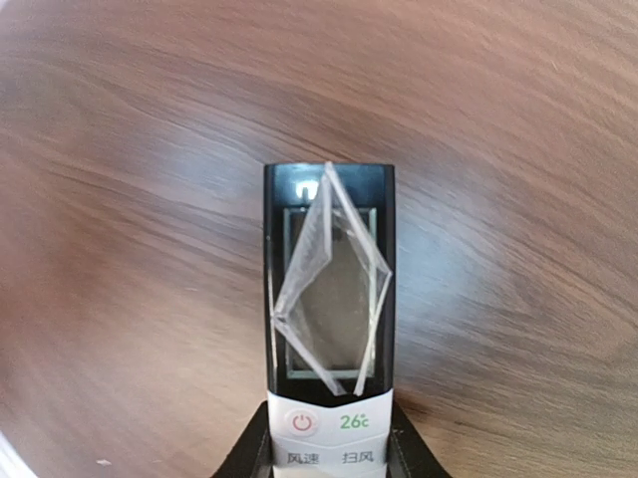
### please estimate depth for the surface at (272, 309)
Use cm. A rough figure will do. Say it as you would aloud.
Seven centimetres.

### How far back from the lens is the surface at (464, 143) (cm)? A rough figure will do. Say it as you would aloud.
Fourteen centimetres.

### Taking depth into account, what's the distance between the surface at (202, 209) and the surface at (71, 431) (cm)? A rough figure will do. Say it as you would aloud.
Seventeen centimetres.

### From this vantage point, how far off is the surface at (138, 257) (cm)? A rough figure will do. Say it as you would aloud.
Fifteen centimetres.

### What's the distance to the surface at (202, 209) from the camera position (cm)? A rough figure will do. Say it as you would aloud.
Fifteen centimetres.

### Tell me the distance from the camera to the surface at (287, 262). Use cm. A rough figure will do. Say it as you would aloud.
Seven centimetres.

